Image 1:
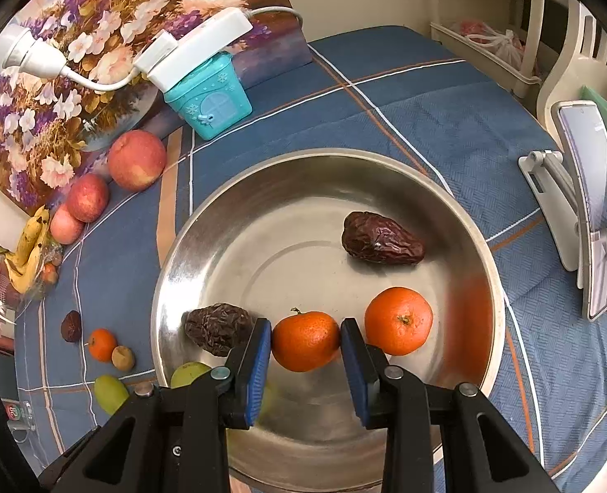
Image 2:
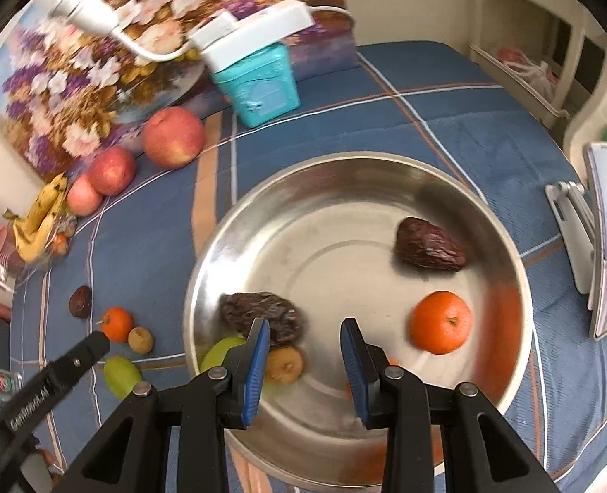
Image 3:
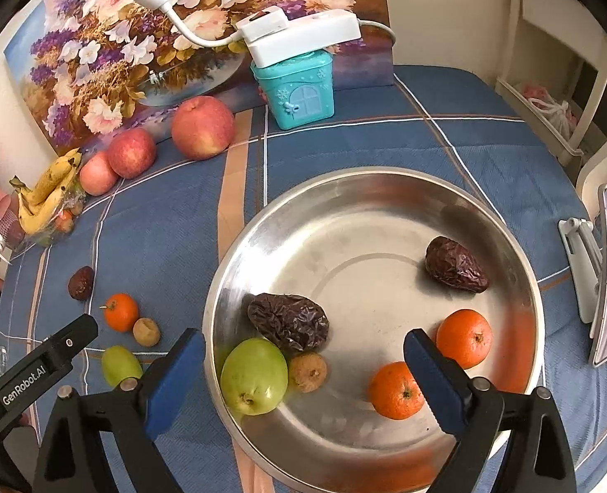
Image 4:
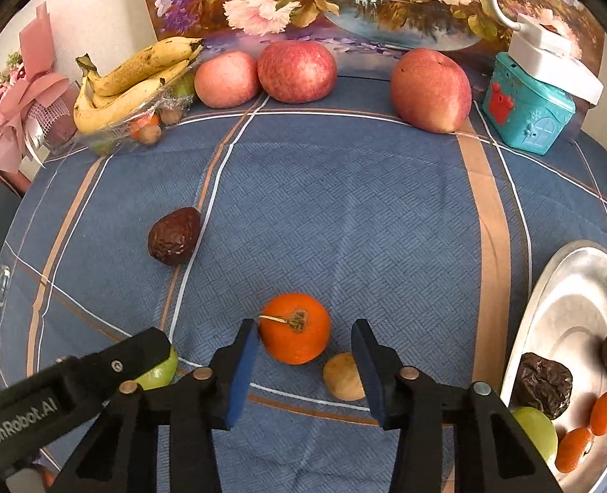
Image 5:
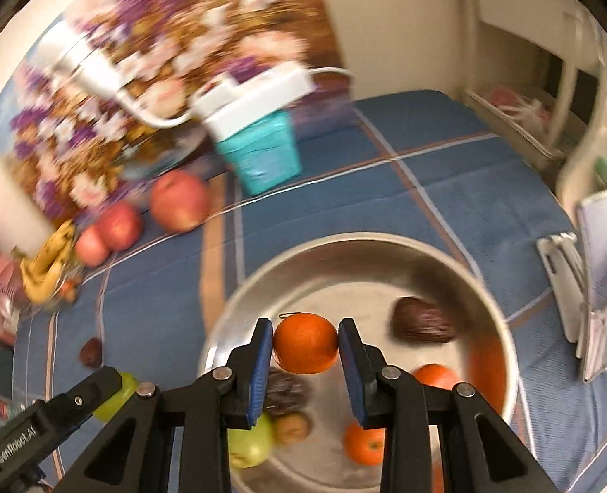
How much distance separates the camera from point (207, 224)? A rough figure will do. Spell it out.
Twenty-nine centimetres
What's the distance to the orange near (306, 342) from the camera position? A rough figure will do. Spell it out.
Eleven centimetres
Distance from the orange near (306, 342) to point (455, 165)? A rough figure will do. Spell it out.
Twenty-six centimetres
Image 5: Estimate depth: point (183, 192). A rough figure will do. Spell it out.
Twenty-six centimetres
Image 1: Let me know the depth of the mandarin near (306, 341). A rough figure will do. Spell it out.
Eleven centimetres
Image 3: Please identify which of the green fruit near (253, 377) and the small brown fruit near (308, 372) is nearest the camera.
The green fruit
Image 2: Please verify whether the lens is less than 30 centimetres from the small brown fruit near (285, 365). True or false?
True
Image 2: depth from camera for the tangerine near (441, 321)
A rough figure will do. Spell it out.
Twelve centimetres
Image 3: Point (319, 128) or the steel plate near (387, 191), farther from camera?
Point (319, 128)
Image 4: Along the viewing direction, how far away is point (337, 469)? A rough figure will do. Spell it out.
Ten centimetres
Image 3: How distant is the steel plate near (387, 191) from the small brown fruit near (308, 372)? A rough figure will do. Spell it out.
Fourteen centimetres
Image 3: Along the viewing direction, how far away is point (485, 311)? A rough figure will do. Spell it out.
Fourteen centimetres
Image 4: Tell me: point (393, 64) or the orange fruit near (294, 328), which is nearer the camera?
The orange fruit near (294, 328)
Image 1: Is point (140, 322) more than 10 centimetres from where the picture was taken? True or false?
True
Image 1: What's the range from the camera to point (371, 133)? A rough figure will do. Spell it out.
Twenty centimetres
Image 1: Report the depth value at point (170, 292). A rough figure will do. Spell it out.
Seventeen centimetres
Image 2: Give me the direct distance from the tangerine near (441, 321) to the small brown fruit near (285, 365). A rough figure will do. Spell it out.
Nine centimetres
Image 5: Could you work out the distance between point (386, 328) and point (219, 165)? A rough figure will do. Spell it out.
Thirty centimetres
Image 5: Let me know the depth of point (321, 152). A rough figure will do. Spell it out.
Thirty-one centimetres
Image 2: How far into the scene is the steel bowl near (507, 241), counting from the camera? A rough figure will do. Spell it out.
Twelve centimetres
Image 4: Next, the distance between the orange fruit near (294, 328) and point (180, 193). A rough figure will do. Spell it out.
Fifteen centimetres
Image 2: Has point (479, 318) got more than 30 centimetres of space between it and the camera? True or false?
False
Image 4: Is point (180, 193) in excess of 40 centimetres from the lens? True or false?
False
